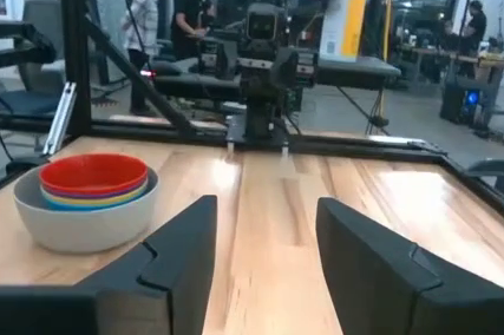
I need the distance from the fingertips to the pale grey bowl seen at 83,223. 34.9 cm.
